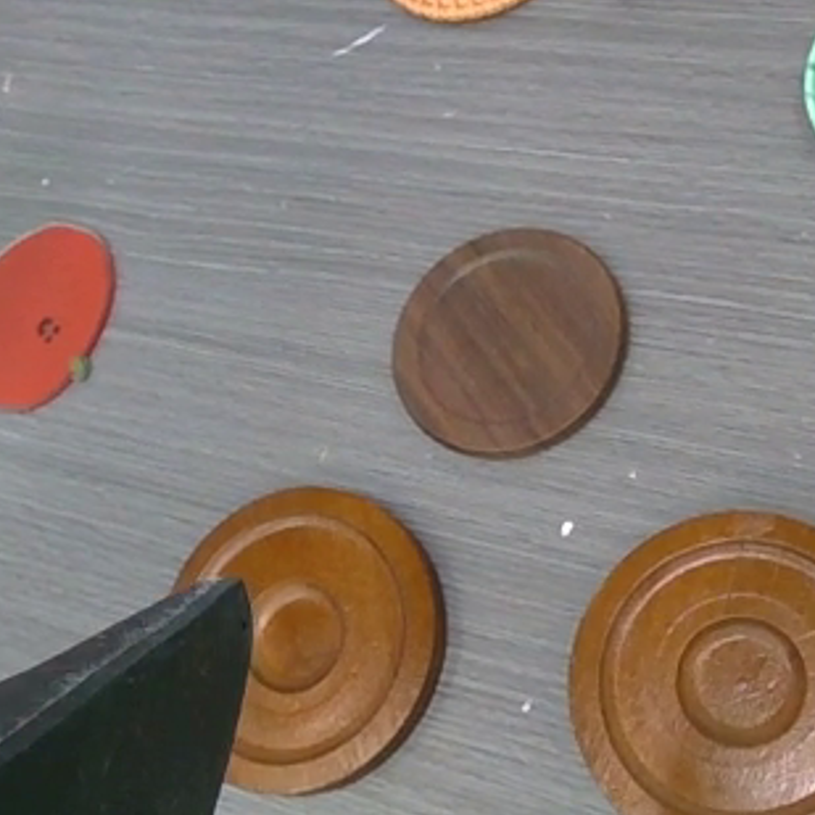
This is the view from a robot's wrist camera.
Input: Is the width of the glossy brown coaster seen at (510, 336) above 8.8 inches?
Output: nope
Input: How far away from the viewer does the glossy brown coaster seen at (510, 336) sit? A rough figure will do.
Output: I'd say 16 inches.
